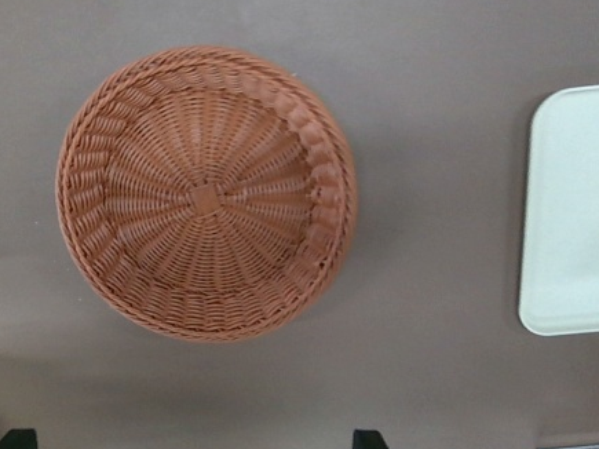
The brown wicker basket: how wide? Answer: 28.8 centimeters.
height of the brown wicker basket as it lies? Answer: 6.0 centimeters.
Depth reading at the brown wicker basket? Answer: 55.8 centimeters.
